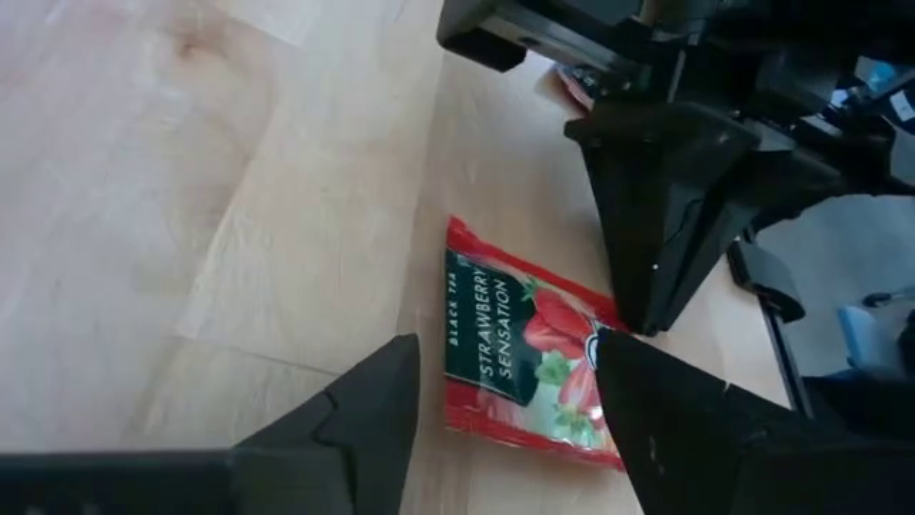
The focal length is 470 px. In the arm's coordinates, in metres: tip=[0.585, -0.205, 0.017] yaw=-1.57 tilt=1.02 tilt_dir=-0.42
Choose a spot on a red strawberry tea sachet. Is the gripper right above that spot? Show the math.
Red strawberry tea sachet: at (516, 336)
Spot straight below the gripper: (493, 349)
Offset right in the image ≈ 0.007 m
Offset up in the image ≈ 0.005 m
Image right, in the arm's axes = (cos(yaw), sin(yaw)) = (cos(-1.57), sin(-1.57)) = (0.001, -1.000)
Image up, in the arm's axes = (-sin(yaw), cos(yaw)) = (1.000, 0.001)
Move = offset right · image right + offset up · image up = 0.007 · (0.001, -1.000) + 0.005 · (1.000, 0.001) = (0.005, -0.007) m
Goal = tip + move = (0.585, -0.205) + (0.005, -0.007) = (0.590, -0.212) m
Distance to move = √(0.005² + (-0.007)²) = 0.009 m
Lined up (within 0.02 m)? 0.009 < 0.02, so yes
